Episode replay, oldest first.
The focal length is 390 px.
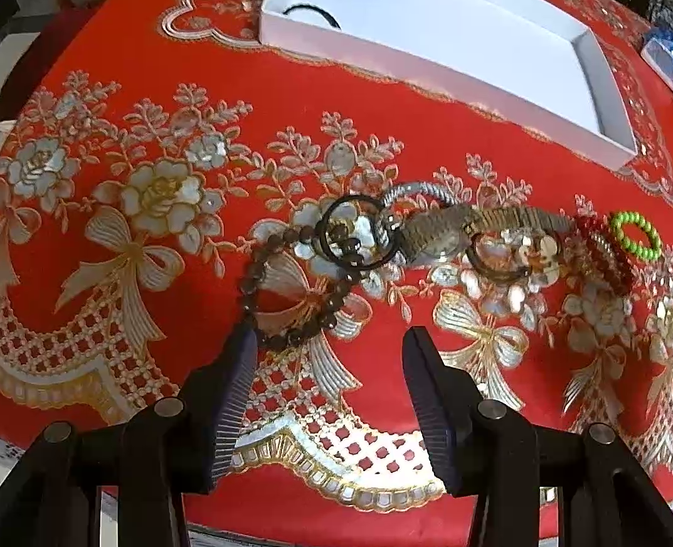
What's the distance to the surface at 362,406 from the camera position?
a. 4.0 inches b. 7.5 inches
b.
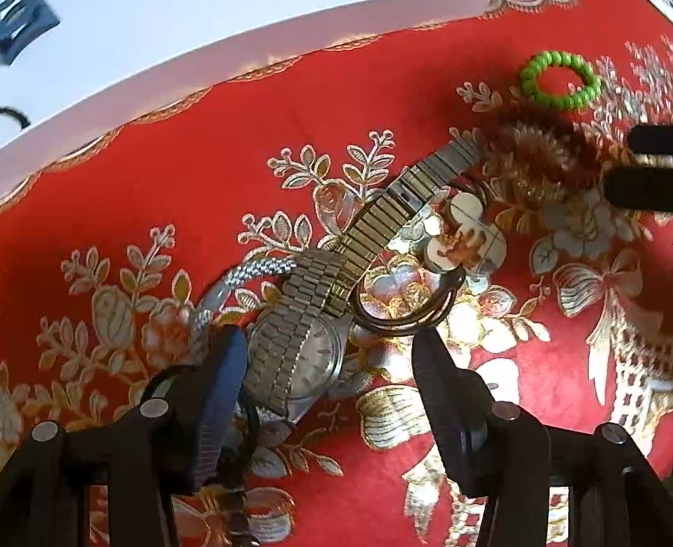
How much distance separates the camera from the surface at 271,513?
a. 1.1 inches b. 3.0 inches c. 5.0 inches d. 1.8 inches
c.
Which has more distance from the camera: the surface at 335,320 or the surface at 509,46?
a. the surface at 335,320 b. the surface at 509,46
b.
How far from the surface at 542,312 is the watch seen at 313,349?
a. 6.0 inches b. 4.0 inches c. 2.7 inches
b.
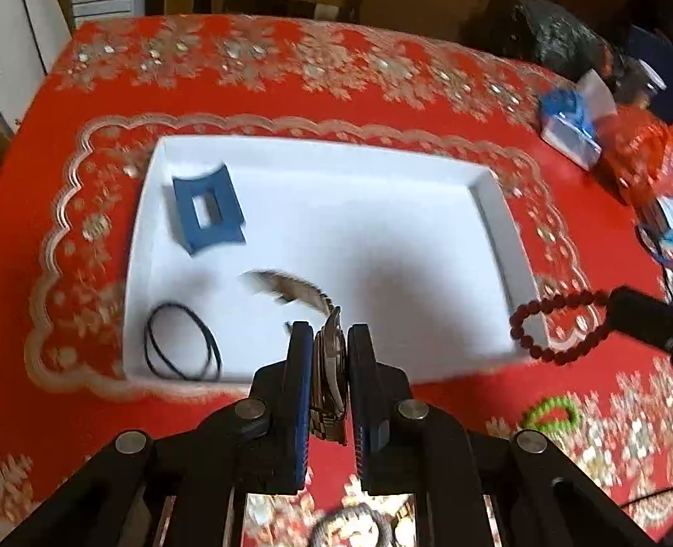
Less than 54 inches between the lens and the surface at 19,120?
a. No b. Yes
b.
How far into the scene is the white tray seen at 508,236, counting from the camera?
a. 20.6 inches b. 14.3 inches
b.
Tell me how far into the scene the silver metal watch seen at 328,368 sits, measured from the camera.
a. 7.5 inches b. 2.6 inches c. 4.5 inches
c.
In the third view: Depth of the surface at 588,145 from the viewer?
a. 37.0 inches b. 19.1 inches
b.
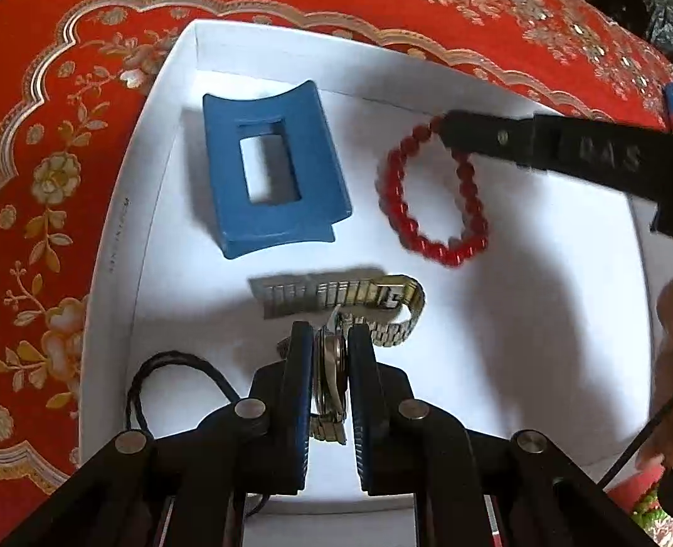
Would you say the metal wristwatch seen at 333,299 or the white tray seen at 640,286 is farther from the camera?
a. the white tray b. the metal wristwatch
a.
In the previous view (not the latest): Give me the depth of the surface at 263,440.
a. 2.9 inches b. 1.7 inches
a.
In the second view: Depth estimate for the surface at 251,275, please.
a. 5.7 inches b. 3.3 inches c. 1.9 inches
a.
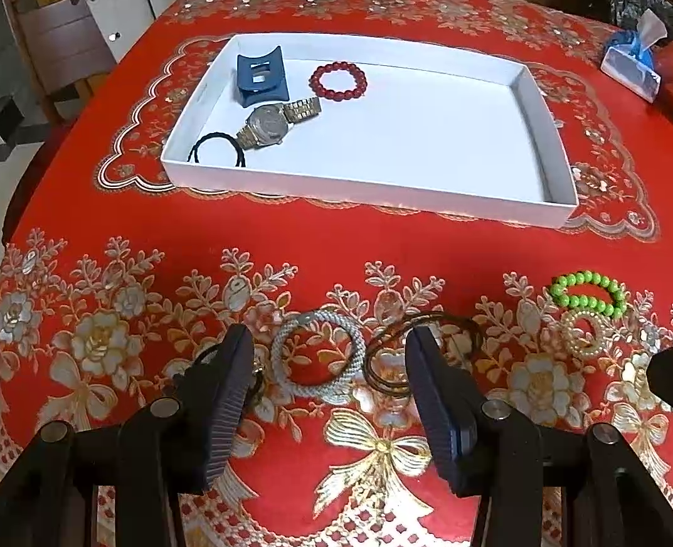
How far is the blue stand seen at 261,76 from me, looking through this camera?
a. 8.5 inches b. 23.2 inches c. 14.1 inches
c.
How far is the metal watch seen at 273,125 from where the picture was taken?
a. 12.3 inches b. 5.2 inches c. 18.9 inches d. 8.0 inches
a.
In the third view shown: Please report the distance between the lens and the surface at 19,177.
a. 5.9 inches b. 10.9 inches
b.
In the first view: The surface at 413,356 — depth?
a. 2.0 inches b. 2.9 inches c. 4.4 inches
c.
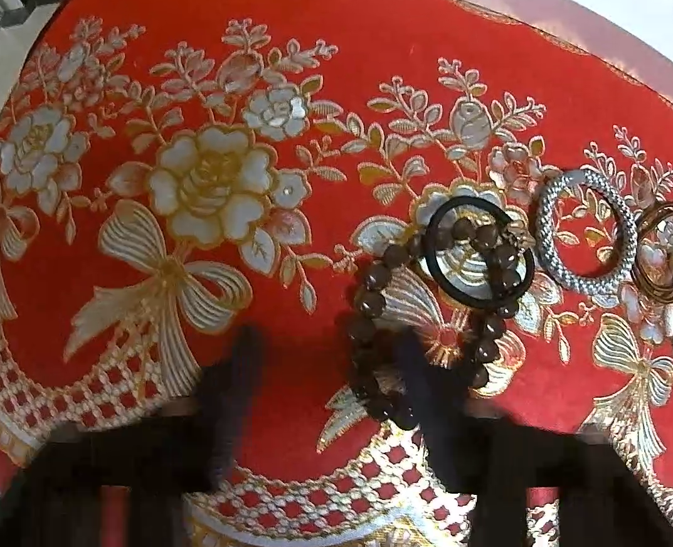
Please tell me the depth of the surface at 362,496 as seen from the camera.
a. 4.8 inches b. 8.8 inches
a.
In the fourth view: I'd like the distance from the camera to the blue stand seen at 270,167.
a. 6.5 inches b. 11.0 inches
a.
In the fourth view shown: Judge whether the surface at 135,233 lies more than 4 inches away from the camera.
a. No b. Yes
b.
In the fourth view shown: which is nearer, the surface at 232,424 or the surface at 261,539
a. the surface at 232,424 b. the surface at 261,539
a.
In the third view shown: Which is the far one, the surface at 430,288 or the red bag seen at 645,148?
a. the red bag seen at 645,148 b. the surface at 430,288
a.
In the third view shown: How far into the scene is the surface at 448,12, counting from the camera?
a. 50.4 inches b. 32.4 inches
b.
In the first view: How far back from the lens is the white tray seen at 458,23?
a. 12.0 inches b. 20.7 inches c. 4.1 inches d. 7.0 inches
a.
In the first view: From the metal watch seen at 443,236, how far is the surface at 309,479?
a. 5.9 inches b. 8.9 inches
a.
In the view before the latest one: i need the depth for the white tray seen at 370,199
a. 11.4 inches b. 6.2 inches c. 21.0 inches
a.
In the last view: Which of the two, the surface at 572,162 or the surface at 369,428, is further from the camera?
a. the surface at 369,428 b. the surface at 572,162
b.
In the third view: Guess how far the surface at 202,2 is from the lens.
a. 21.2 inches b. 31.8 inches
b.
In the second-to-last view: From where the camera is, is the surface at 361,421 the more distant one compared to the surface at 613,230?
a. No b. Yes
a.
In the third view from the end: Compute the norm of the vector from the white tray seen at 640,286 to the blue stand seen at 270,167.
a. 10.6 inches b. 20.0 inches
a.
